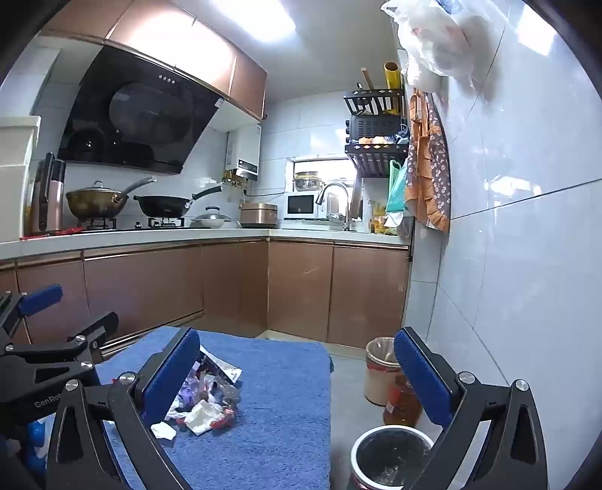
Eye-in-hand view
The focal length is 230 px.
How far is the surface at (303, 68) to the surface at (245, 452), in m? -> Roughly 2.202 m.
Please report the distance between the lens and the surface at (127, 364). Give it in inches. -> Roughly 17.8 in.
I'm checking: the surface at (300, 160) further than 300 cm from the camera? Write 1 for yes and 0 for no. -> 0
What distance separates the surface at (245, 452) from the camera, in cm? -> Roughly 27.4 cm.
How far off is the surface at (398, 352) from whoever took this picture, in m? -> Roughly 0.108 m.
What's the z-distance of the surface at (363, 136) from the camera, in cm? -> Roughly 127.1 cm.
